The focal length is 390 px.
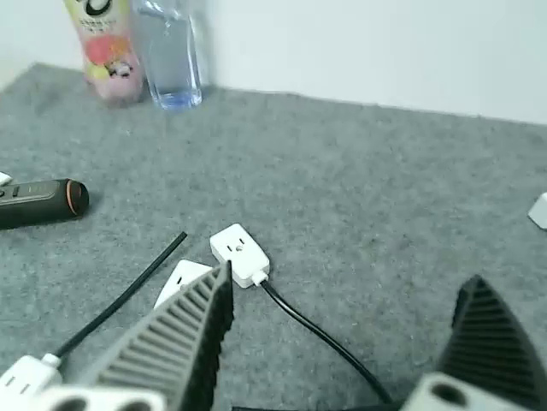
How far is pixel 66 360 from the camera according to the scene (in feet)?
0.874

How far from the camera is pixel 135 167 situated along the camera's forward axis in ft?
1.311

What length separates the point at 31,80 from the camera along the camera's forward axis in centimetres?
51.9

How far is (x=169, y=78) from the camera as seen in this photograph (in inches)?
18.00

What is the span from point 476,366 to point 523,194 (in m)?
0.366

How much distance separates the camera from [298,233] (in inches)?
13.48

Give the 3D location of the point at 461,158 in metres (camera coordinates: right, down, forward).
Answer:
(0.203, -0.051, 0.414)

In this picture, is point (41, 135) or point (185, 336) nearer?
point (185, 336)

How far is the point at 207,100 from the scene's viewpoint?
48.7cm

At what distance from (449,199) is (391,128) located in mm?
119

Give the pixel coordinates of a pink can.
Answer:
[107, 44]

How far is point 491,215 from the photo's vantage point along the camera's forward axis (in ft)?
1.179

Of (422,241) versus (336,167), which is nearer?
(422,241)

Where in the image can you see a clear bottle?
[175,51]

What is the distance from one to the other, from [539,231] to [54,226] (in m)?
0.435

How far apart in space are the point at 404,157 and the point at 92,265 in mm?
322

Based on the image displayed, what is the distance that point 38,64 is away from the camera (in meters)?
0.549

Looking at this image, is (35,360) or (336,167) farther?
(336,167)

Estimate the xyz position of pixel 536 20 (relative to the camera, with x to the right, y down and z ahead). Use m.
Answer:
(0.263, -0.185, 0.380)
